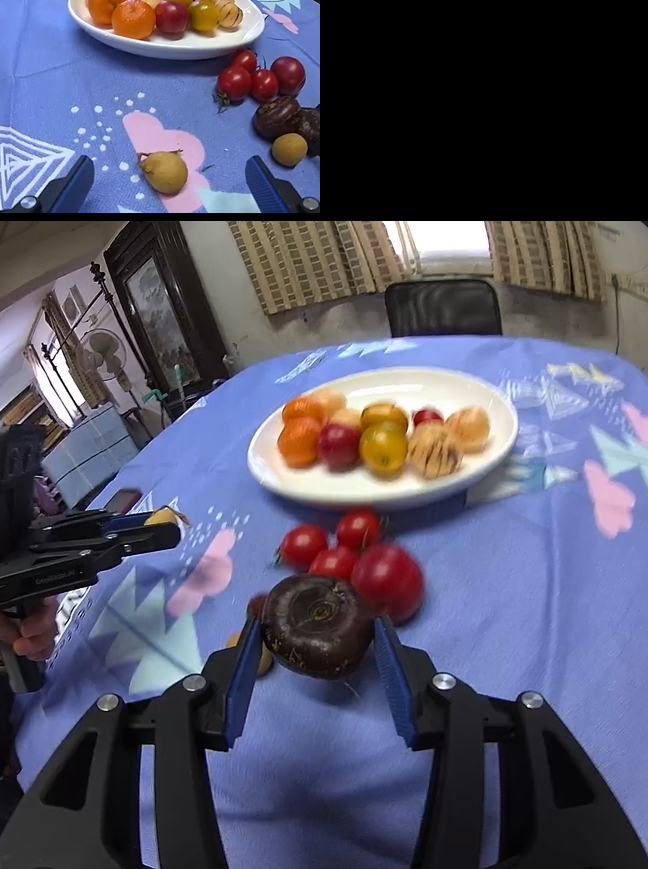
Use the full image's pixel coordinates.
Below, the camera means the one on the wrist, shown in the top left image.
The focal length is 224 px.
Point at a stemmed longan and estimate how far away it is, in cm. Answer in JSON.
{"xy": [165, 172], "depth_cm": 12.3}
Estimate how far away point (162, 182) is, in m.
0.122
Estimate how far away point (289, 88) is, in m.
0.194
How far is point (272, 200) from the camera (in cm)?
8.0
